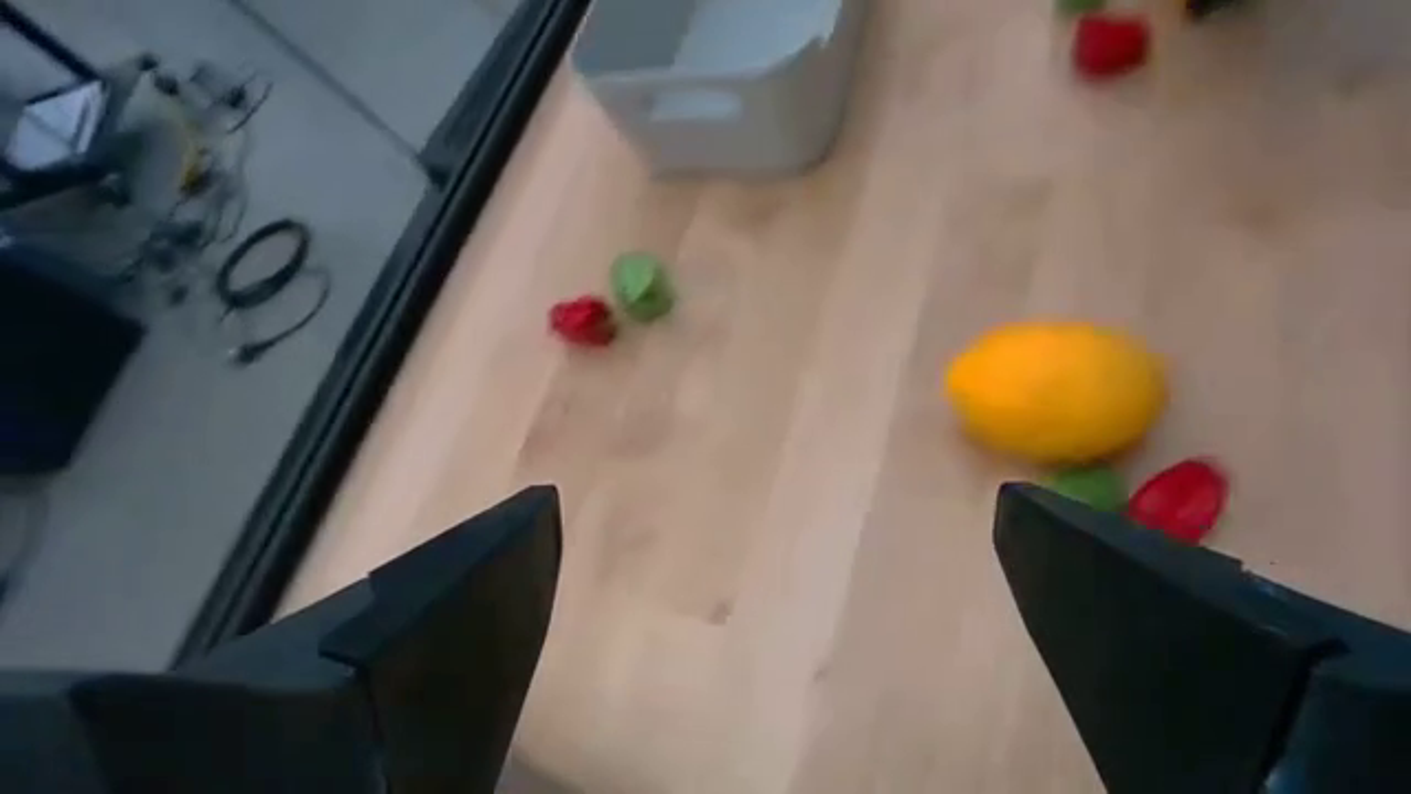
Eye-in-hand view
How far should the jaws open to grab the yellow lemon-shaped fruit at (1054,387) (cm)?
5.3 cm
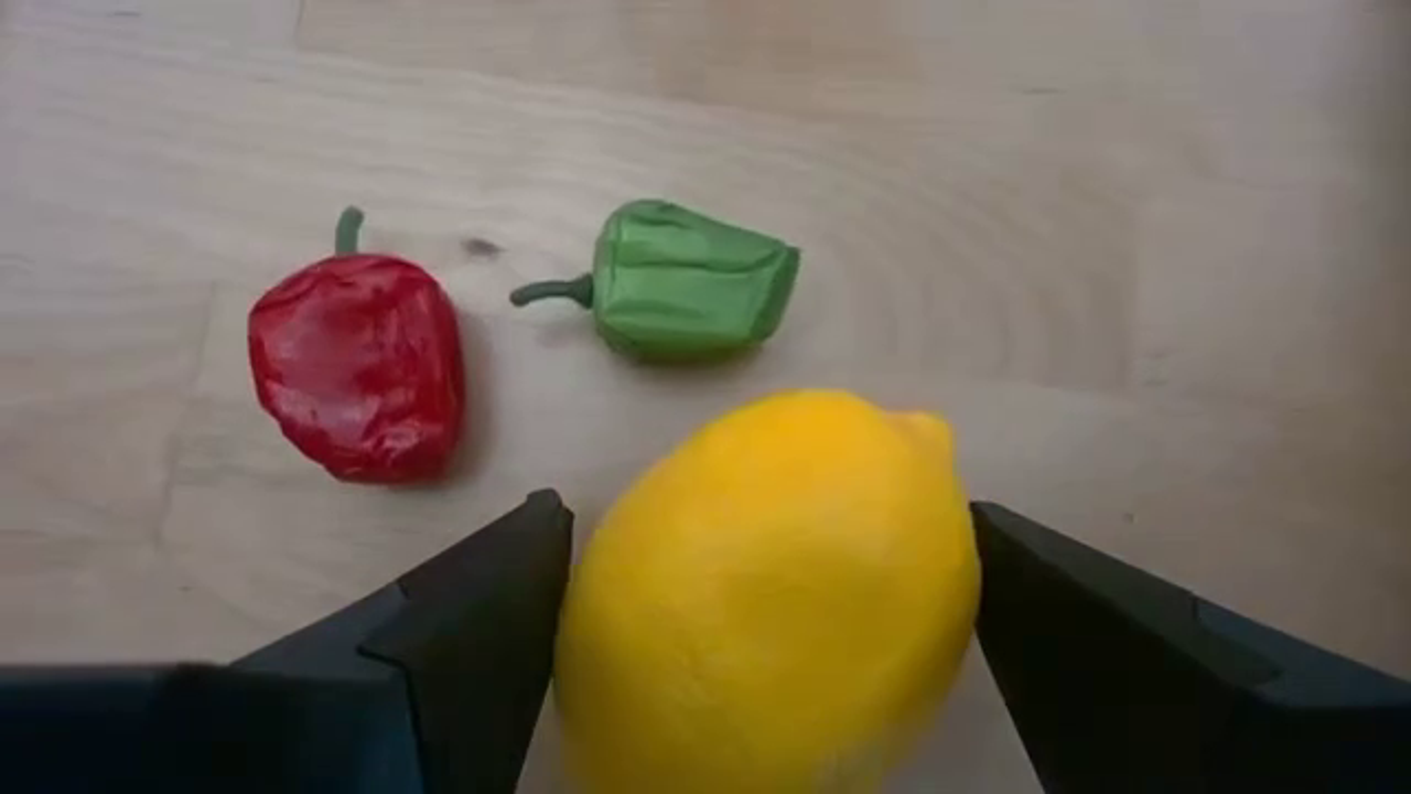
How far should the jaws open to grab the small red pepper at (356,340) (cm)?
3.6 cm
